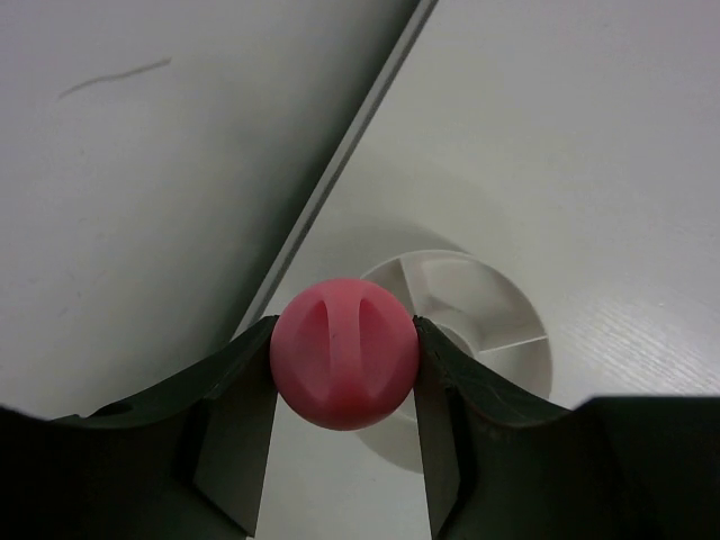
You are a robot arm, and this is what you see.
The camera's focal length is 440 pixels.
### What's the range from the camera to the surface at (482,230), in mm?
367mm

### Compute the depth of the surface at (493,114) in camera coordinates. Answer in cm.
36.6cm

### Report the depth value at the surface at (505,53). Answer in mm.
363mm

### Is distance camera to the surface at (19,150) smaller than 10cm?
no

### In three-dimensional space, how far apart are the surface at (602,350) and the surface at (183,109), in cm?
36.9cm

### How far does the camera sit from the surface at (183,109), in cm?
32.9cm

